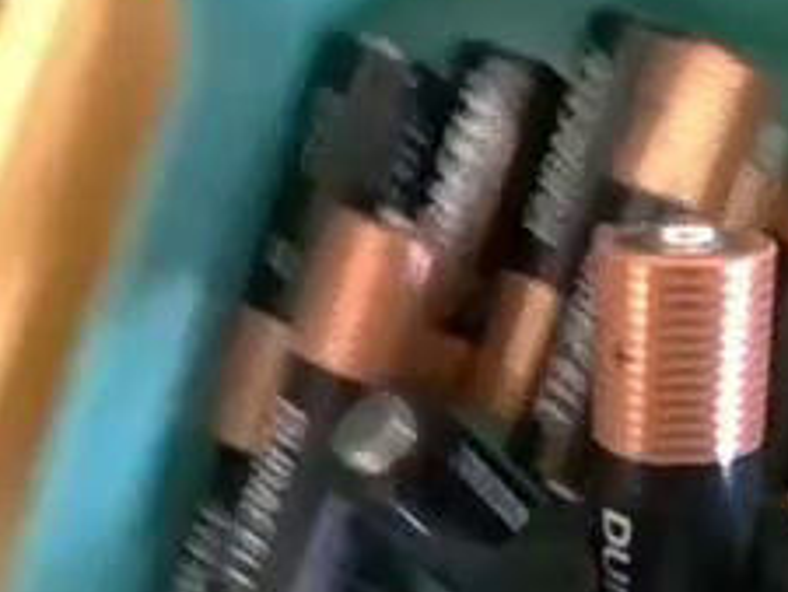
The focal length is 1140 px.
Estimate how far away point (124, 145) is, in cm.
10.6
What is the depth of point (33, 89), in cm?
8.7
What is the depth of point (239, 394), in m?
0.129
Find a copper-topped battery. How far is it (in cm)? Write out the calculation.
Position in the image: (684, 274)
Opposite edges: (602, 343), (770, 347)
Size in pixels = √((770 - 602)² + (347 - 343)²) = 168 px
Actual size ≈ 1.3 cm
Distance from the camera = focal length · actual size / size in pixels = 1140 · 1.3 / 168 = 8.8 cm
